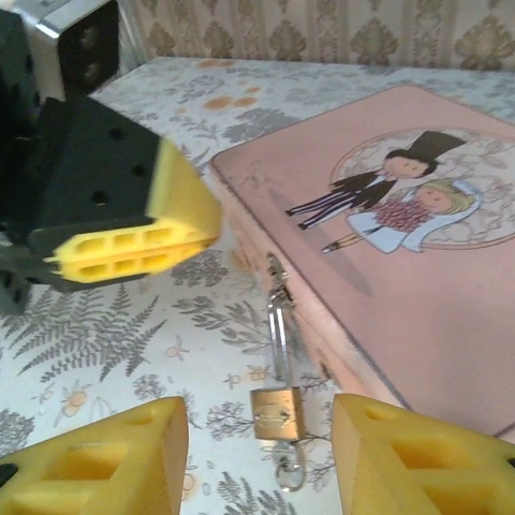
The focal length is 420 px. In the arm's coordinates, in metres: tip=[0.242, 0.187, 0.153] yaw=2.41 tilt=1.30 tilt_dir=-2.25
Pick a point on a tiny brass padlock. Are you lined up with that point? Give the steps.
Tiny brass padlock: pixel (276, 413)
Spot straight below the gripper: (293, 506)
Gap right in the image ≈ -0.011 m
Gap up in the image ≈ 0.064 m
Image right, in the arm's axes = (cos(yaw), sin(yaw)) = (cos(2.41), sin(2.41)) = (-0.744, 0.668)
Image up, in the arm's axes = (-sin(yaw), cos(yaw)) = (-0.668, -0.744)
Move = gap right × image right + gap up × image up = -0.011 × (-0.744, 0.668) + 0.064 × (-0.668, -0.744) = (-0.035, -0.055) m
New position = tip + move = (0.242, 0.187) + (-0.035, -0.055) = (0.207, 0.132) m
Length of the move = √((-0.035)² + (-0.055)²) = 0.065 m
Lined up (within 0.02 m)? 0.065 ≥ 0.02, so no
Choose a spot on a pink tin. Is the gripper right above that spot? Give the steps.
Pink tin: pixel (466, 279)
Spot straight below the gripper: (293, 506)
Gap right in the image ≈ 0.083 m
Gap up in the image ≈ 0.083 m
Image right, in the arm's axes = (cos(yaw), sin(yaw)) = (cos(2.41), sin(2.41)) = (-0.744, 0.668)
Image up, in the arm's axes = (-sin(yaw), cos(yaw)) = (-0.668, -0.744)
Move = gap right × image right + gap up × image up = 0.083 × (-0.744, 0.668) + 0.083 × (-0.668, -0.744) = (-0.117, -0.006) m
New position = tip + move = (0.242, 0.187) + (-0.117, -0.006) = (0.125, 0.181) m
Length of the move = √((-0.117)² + (-0.006)²) = 0.117 m
Lined up (within 0.02 m)? 0.117 ≥ 0.02, so no
